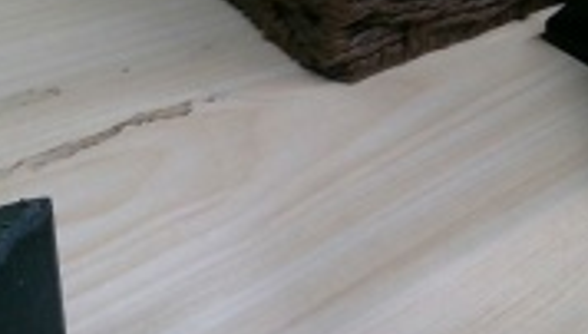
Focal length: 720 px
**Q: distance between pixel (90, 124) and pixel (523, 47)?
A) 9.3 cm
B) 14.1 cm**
B)

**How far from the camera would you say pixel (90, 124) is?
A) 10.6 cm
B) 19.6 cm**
B)

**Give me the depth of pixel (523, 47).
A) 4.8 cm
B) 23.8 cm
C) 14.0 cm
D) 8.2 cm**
B)

